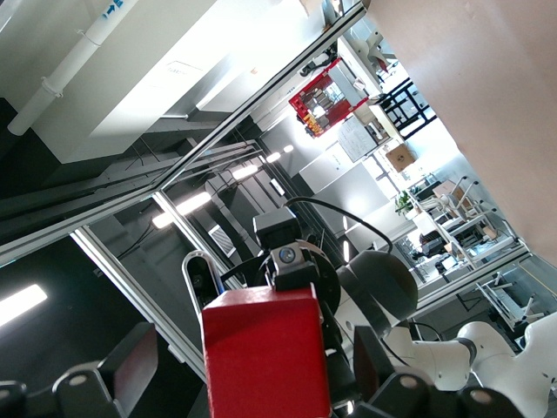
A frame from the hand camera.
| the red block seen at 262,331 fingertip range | 5 millimetres |
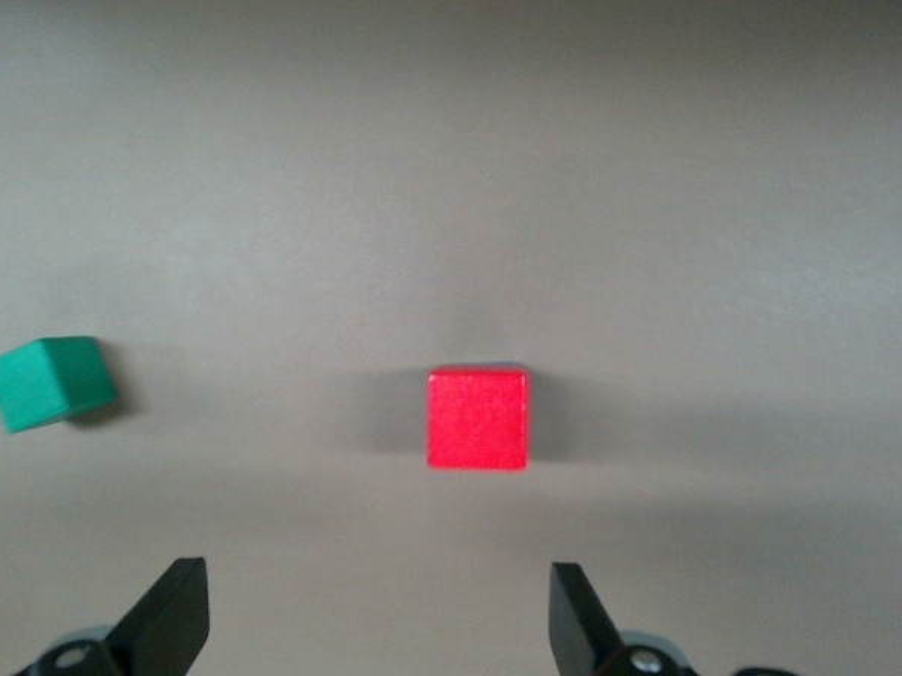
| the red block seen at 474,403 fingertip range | 150 millimetres |
